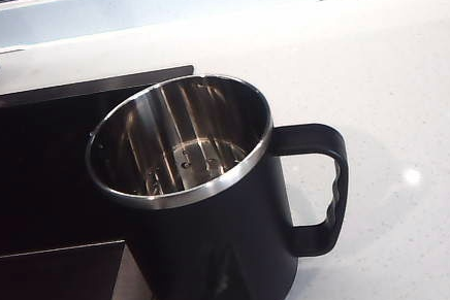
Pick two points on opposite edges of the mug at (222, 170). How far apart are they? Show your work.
True size: about 12.5 cm
Endpoints: (174, 78), (287, 291)
Size in pixels = sqrt((287 - 174)^2 + (291 - 78)^2) = 241 px
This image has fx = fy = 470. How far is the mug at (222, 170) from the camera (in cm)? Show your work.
Depth = focal length * true size / size in pixels = 470 * 12.5 / 241 = 24.4 cm
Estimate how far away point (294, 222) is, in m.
0.29
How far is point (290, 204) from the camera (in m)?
0.30
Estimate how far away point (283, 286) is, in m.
0.24
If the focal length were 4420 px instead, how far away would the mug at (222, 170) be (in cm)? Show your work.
Depth = focal length * true size / size in pixels = 4420 * 12.5 / 241 = 229.3 cm
